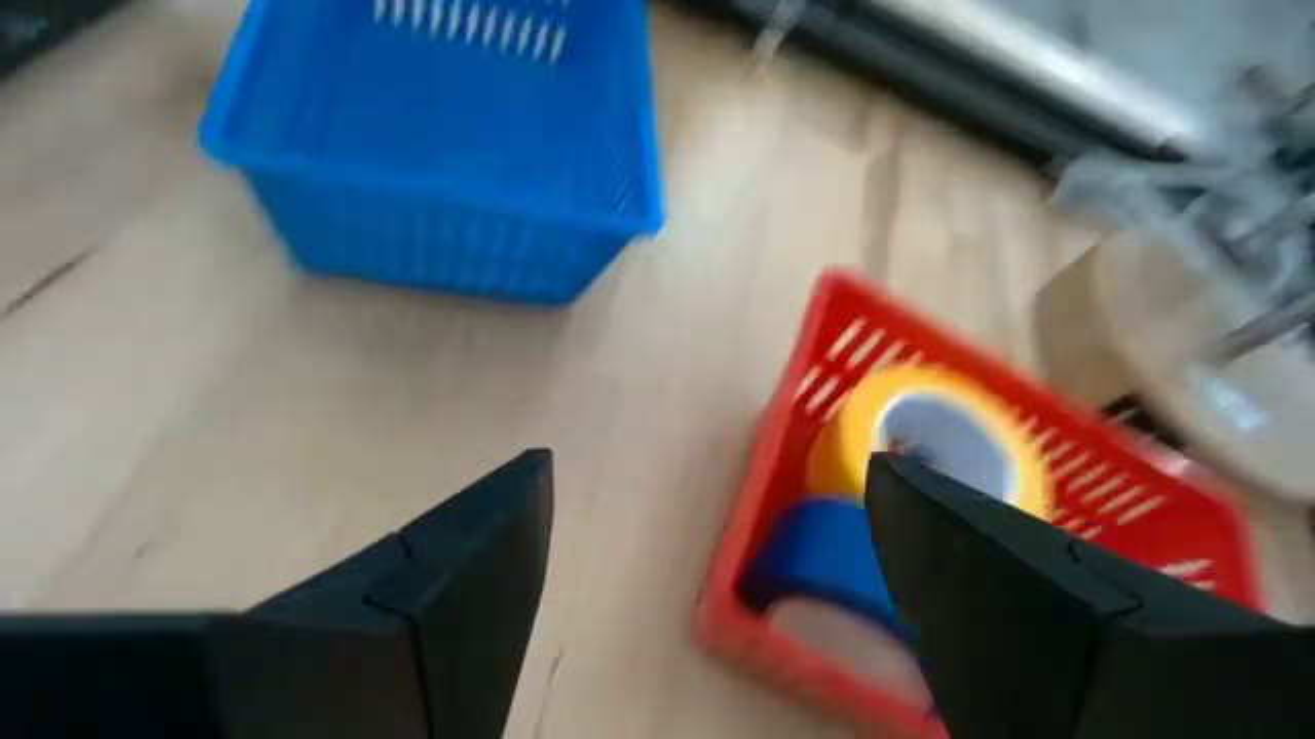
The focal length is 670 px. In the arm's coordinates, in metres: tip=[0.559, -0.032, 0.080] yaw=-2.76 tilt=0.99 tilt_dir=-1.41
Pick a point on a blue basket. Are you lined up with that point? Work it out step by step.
Blue basket: pixel (444, 142)
Going straight down, the gripper lands at: (591, 611)
Error right in the picture ≈ -0.067 m
Error up in the picture ≈ 0.161 m
Picture right, in the arm's axes = (cos(yaw), sin(yaw)) = (cos(-2.76), sin(-2.76)) = (-0.928, -0.372)
Picture up, in the arm's axes = (-sin(yaw), cos(yaw)) = (0.372, -0.928)
Move = error right × picture right + error up × picture up = -0.067 × (-0.928, -0.372) + 0.161 × (0.372, -0.928) = (0.122, -0.124) m
Target = tip + move = (0.559, -0.032) + (0.122, -0.124) = (0.681, -0.156) m
Distance to move = √(0.122² + (-0.124)²) = 0.174 m
Lined up (within 0.02 m)? 0.174 ≥ 0.02, so no
